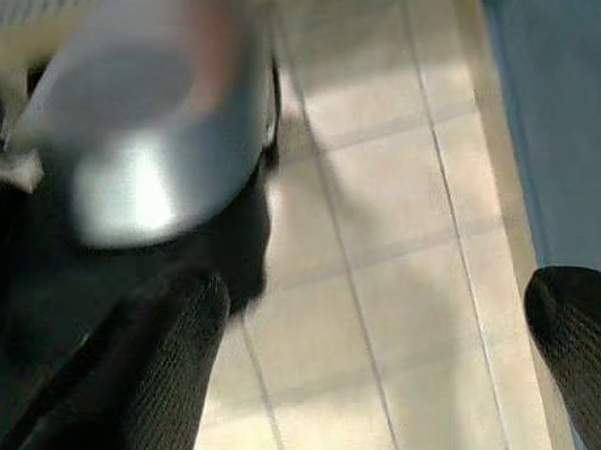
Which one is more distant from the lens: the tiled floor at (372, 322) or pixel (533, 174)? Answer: the tiled floor at (372, 322)
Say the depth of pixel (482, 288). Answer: 0.858 m
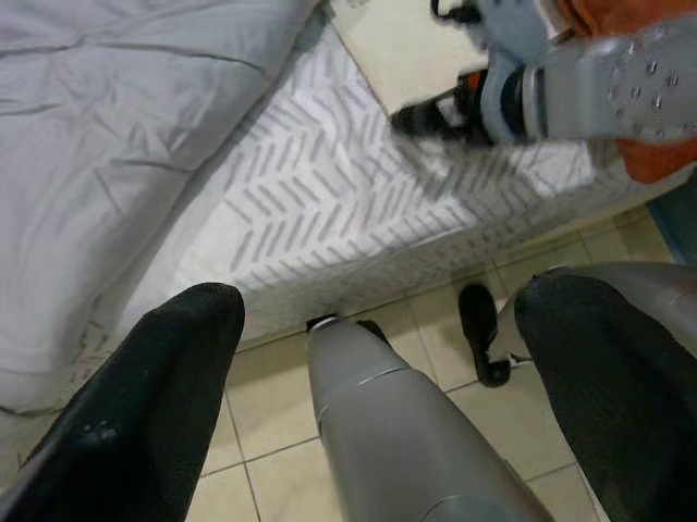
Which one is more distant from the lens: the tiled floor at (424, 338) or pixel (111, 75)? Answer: the tiled floor at (424, 338)
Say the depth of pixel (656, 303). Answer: 0.338 m
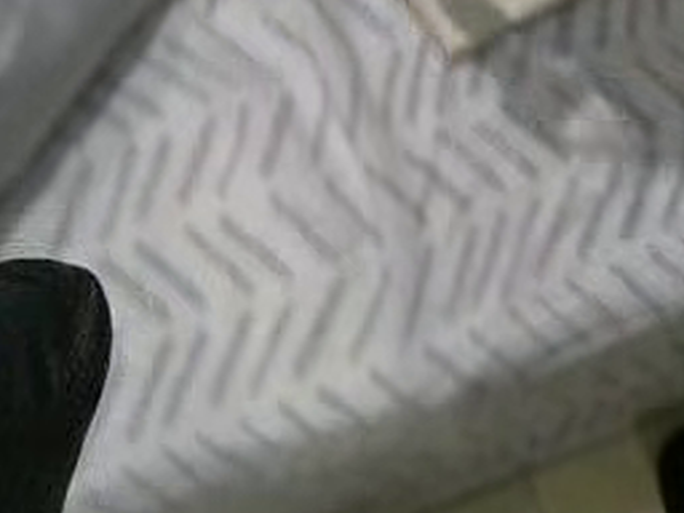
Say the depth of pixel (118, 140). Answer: 0.391 m
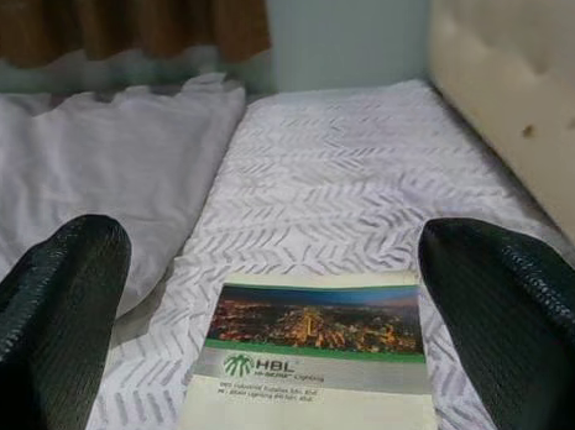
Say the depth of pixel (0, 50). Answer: 1.062 m
